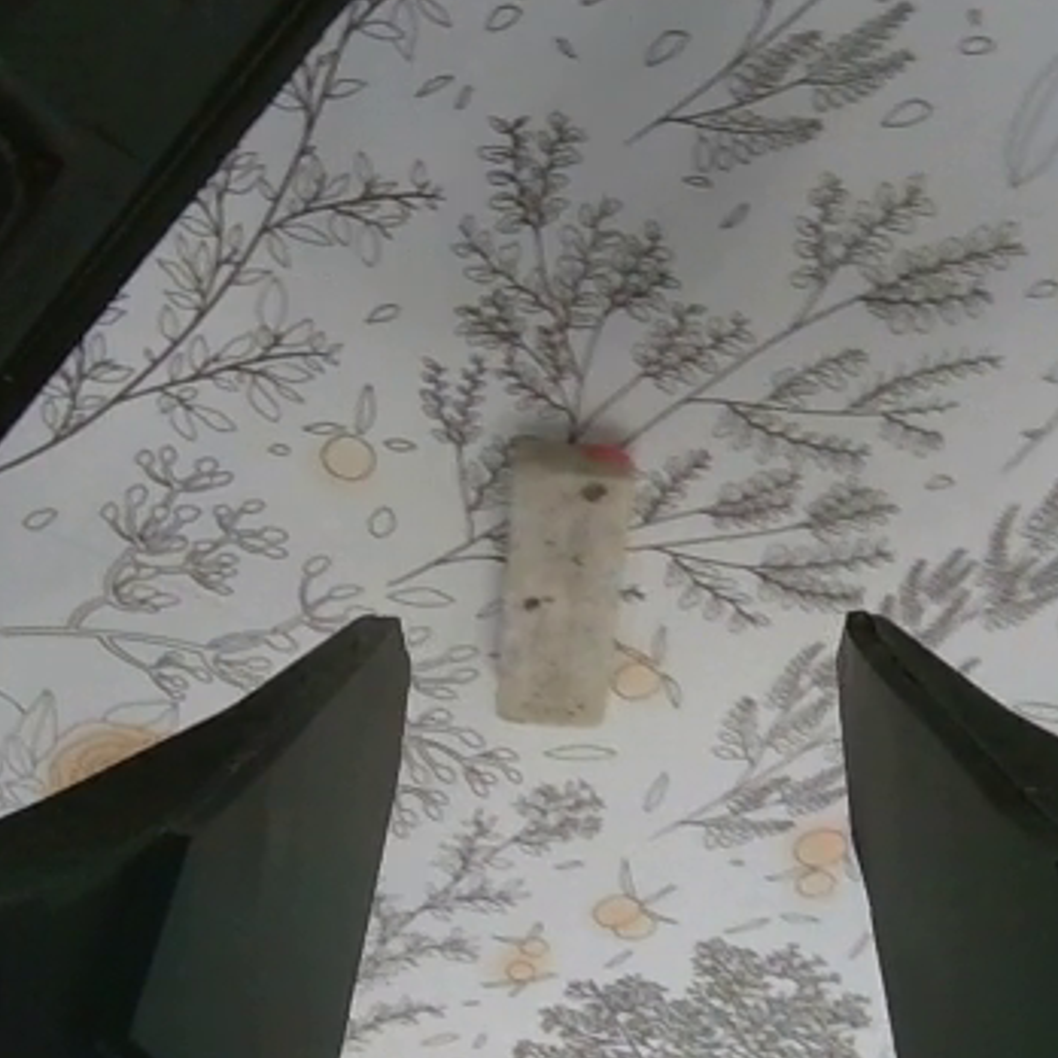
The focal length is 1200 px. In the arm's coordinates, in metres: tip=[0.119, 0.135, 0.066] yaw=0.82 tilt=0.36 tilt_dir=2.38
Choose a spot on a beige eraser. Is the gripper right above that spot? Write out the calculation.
Beige eraser: pixel (560, 579)
Where the gripper would land: (621, 417)
Offset right in the picture ~ -0.010 m
Offset up in the picture ~ -0.024 m
Picture right, in the arm's axes = (cos(yaw), sin(yaw)) = (cos(0.82), sin(0.82)) = (0.682, 0.731)
Picture up, in the arm's axes = (-sin(yaw), cos(yaw)) = (-0.731, 0.682)
Move = offset right * picture right + offset up * picture up = -0.010 * (0.682, 0.731) + (-0.024) * (-0.731, 0.682) = (0.011, -0.024) m
New position = tip + move = (0.119, 0.135) + (0.011, -0.024) = (0.130, 0.111) m
Distance to move = sqrt(0.011**2 + (-0.024)**2) = 0.026 m
Lined up (within 0.02 m)? 0.026 >= 0.02, so no
